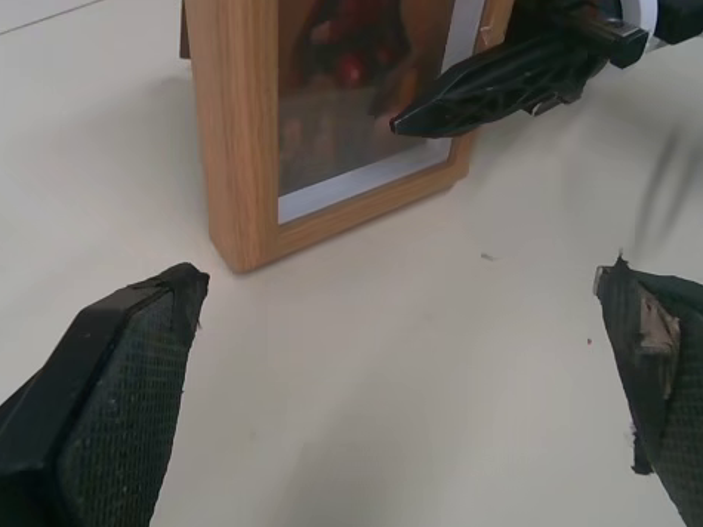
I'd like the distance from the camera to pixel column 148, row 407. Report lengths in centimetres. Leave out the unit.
7.9
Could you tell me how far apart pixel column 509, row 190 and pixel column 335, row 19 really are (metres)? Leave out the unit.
0.139
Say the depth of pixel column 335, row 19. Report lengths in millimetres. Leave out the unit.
170
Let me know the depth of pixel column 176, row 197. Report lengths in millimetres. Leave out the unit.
228
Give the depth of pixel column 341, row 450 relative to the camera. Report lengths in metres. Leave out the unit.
0.181
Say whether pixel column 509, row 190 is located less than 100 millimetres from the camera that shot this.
Nope
